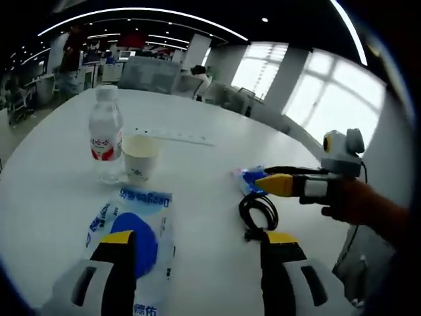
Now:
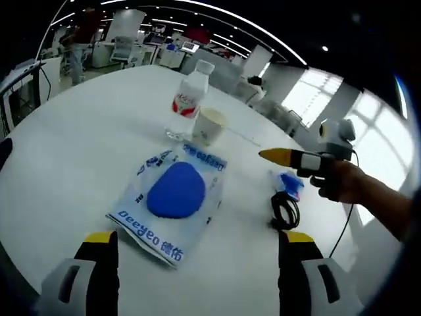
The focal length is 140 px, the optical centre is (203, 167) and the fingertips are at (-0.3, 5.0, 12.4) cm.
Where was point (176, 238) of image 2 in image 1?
[144, 298]
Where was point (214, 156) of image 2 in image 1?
[155, 192]
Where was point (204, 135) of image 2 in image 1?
[137, 172]
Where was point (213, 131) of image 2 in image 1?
[145, 164]
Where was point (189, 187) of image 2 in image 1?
[138, 241]
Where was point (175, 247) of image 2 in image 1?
[147, 306]
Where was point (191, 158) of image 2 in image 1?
[131, 204]
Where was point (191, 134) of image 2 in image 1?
[125, 172]
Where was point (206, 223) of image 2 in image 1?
[166, 275]
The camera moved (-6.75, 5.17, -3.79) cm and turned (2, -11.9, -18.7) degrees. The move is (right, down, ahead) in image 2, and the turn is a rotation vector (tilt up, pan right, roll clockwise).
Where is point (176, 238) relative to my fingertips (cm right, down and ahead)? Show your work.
In image 1: (144, 298)
Lens distortion: too large to triangulate
Depth by eye ≈ 15.7 cm
Right of the camera ≈ -3.4 cm
Down from the camera ≈ 8.9 cm
Offset = (right, down, depth) − fingertips = (-3.4, 8.9, 15.7) − (-0.3, 5.0, 12.4) = (-3.1, 3.9, 3.3) cm
Would the fingertips close on that exact spot? no
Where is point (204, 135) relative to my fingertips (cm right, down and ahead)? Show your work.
In image 1: (137, 172)
Lens distortion: too large to triangulate
Depth by eye ≈ 28.7 cm
Right of the camera = (x − centre x) × depth ÷ focal length = (204 − 203) × 28.7 ÷ 140 = 0.2 cm
Down from the camera = (y − centre y) × depth ÷ focal length = (135 − 167) × 28.7 ÷ 140 = -6.6 cm
Offset = (right, down, depth) − fingertips = (0.2, -6.6, 28.7) − (-0.3, 5.0, 12.4) = (0.5, -11.6, 16.3) cm
Would the fingertips close on that exact spot? no
